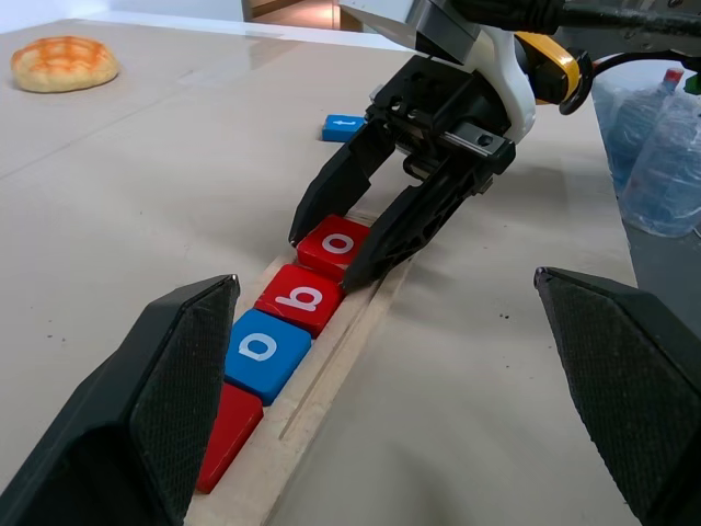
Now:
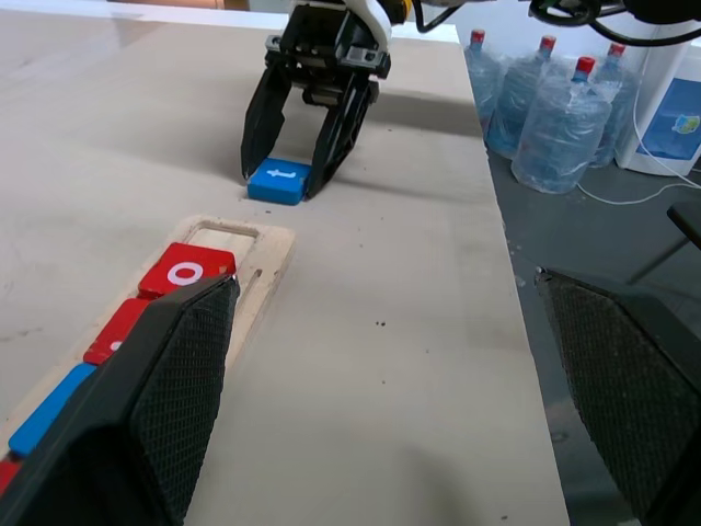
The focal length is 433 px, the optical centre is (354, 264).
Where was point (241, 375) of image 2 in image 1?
[375, 345]
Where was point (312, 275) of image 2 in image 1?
[437, 270]
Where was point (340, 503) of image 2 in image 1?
[464, 465]
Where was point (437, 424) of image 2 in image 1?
[556, 415]
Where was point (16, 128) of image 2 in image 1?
[183, 125]
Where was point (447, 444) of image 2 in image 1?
[566, 434]
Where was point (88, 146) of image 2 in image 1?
[240, 142]
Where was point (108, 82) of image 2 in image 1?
[254, 91]
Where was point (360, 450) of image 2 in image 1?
[483, 425]
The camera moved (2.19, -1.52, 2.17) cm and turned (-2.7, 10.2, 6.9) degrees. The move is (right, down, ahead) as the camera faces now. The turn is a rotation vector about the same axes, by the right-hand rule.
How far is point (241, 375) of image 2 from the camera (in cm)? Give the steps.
Same point in image 1: (375, 345)
Lens distortion: small
Corrected for the turn = (375, 345) rotated by (2.7, -10.2, -6.9) degrees = (306, 326)
Shift in x = 306 - 241 = 65 px
Pixels from centre = 306 - 354 = -48 px
Depth = (focal length · move right - pixels from centre · move ahead) / shift = (433 · 2.19 - (-48) · 2.17) / 65 = (948.27 - (-104.16)) / 65 = 1052.43 / 65 = 16.2 cm
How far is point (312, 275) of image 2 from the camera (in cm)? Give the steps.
Same point in image 1: (437, 270)
Lens distortion: small
Corrected for the turn = (437, 270) rotated by (2.7, -10.2, -6.9) degrees = (358, 244)
Shift in x = 358 - 312 = 46 px
Pixels from centre = 358 - 354 = 4 px
Depth = (focal length · move right - pixels from centre · move ahead) / shift = (433 · 2.19 - 4 · 2.17) / 46 = (948.27 - 8.68) / 46 = 939.59 / 46 = 20.4 cm
